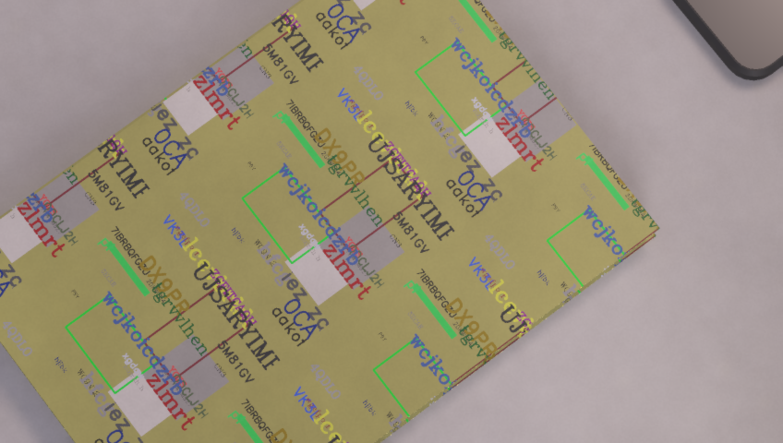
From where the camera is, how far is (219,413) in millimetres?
970

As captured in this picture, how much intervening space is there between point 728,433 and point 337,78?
0.170m

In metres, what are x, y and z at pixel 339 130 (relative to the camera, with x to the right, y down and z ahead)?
(-0.017, -0.029, 0.990)

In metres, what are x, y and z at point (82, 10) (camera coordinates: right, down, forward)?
(-0.102, -0.069, 1.010)

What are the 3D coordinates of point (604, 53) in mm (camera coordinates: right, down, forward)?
(70, -56, 1010)

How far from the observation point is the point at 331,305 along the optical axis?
3.209 feet

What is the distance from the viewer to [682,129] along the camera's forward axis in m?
1.005

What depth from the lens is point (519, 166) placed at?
0.989 m

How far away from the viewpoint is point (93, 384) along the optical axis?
0.971 metres

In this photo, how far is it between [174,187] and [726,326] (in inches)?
7.23

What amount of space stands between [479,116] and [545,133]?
22 millimetres

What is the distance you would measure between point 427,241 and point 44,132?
0.131 m

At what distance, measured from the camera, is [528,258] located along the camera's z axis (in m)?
0.983

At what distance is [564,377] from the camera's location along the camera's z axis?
38.87 inches

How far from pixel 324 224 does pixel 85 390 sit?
0.305ft

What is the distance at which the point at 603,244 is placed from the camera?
98.4 cm

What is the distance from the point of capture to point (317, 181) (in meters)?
0.987

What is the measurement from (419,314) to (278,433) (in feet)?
0.193
